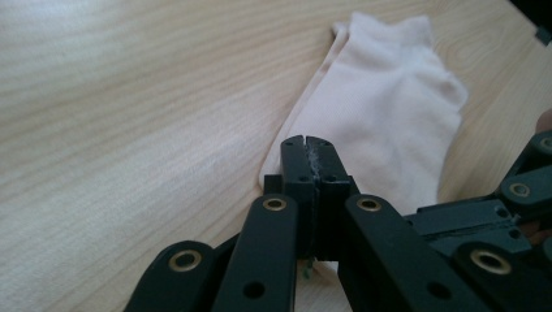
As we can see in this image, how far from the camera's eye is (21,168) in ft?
0.295

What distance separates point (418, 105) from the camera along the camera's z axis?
0.179m

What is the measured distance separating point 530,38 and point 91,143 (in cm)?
48.7

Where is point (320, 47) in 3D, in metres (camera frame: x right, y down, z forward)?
(0.028, -0.069, 0.179)

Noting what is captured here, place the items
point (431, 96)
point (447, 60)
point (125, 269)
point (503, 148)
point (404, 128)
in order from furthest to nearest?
point (447, 60)
point (503, 148)
point (431, 96)
point (404, 128)
point (125, 269)

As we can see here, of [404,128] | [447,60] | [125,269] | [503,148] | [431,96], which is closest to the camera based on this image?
[125,269]

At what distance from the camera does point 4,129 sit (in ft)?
0.305

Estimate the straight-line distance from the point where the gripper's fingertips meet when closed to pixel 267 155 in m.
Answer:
0.021

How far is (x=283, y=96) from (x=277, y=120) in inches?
0.63

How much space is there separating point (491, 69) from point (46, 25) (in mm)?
336

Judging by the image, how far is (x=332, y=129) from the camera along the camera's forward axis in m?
0.138

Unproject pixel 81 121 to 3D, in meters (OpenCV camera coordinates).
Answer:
(-0.072, -0.013, 0.103)

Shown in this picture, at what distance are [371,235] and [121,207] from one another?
8.1cm

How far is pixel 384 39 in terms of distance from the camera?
0.196 metres

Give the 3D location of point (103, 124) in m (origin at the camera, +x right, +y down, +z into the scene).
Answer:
(-0.065, -0.012, 0.106)

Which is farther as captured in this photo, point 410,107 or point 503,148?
point 503,148

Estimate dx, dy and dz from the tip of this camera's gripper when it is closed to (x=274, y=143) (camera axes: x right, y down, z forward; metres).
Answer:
(-0.011, -0.013, 0.018)

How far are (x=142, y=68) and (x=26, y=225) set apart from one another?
2.87 inches

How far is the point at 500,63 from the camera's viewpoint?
0.283 meters

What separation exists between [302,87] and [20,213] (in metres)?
0.128

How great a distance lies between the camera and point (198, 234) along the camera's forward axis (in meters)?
0.101

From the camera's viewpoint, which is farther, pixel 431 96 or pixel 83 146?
pixel 431 96

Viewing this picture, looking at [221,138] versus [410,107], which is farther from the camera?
[410,107]

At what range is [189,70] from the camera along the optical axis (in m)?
0.132

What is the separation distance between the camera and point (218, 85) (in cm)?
13.4

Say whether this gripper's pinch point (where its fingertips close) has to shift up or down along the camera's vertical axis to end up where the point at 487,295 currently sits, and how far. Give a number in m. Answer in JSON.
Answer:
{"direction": "down", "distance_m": 0.017}

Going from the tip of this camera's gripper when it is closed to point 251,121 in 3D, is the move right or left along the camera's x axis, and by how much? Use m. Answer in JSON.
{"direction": "left", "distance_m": 0.021}
